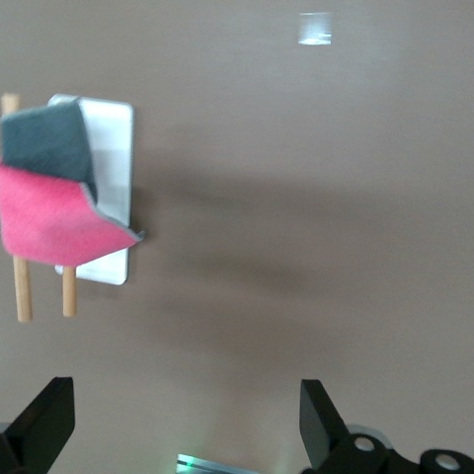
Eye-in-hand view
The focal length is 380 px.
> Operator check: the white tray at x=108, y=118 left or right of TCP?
Left
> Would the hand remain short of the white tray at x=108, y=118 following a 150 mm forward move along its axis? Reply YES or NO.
YES
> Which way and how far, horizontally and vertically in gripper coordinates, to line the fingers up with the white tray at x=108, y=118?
Left by 119 mm; up by 184 mm
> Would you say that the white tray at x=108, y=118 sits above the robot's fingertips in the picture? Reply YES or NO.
YES
